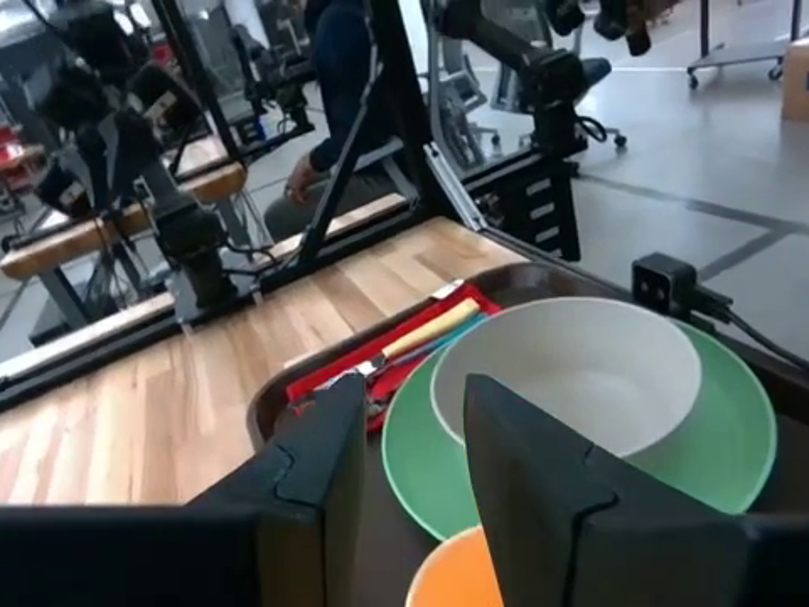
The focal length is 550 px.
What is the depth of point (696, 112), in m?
3.13
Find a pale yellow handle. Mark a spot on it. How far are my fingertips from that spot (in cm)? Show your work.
Where the fingertips would meet: pixel (423, 403), depth ≈ 11.0 cm
Pale yellow handle: pixel (464, 311), depth ≈ 57.4 cm
Forward = object depth - fingertip depth = 57.4 - 11.0 = 46.4 cm
Right of the fingertips ≈ 8.6 cm
Down from the fingertips ≈ -1.6 cm
Straight-line distance = √(forward² + right² + down²) = √(46.4² + 8.6² + (-1.6)²) = 47.2 cm
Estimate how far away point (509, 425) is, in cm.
8.1
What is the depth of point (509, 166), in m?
0.89
